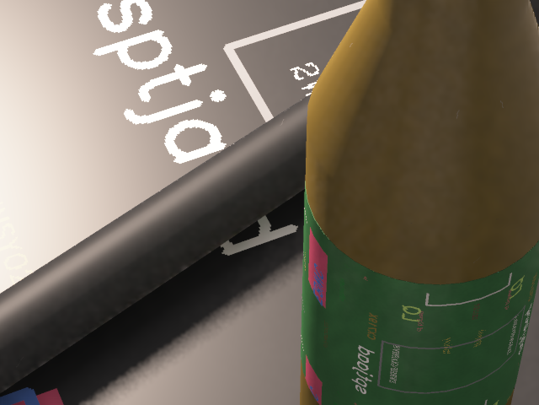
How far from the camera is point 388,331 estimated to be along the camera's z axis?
39.5 centimetres

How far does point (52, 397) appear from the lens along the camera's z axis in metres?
0.492

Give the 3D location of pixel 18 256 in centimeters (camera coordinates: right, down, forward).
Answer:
(-8.0, 1.7, 52.4)

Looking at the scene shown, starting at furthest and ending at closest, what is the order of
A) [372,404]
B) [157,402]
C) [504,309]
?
[157,402] > [372,404] > [504,309]

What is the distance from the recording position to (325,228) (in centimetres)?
38.3

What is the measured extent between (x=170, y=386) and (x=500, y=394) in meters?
0.110

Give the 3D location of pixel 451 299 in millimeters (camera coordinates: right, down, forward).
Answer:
(42, 22, 382)

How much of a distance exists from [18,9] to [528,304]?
259 mm

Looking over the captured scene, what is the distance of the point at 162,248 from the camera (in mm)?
499

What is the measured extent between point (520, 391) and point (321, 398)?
8.1cm

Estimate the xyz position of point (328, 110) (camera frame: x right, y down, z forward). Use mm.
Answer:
(13, -20, 365)

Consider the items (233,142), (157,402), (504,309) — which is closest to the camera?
(504,309)

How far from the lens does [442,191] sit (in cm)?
35.4

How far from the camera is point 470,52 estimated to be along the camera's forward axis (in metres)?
0.337

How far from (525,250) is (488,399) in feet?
0.205

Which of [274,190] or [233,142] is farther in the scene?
[233,142]

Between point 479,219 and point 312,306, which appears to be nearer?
point 479,219

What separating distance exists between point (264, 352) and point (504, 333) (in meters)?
0.114

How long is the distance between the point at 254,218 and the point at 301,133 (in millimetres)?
31

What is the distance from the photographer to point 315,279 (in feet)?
1.329

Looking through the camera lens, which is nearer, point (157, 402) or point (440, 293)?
point (440, 293)

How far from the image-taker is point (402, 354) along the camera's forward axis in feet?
1.315

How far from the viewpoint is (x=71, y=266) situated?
491 mm
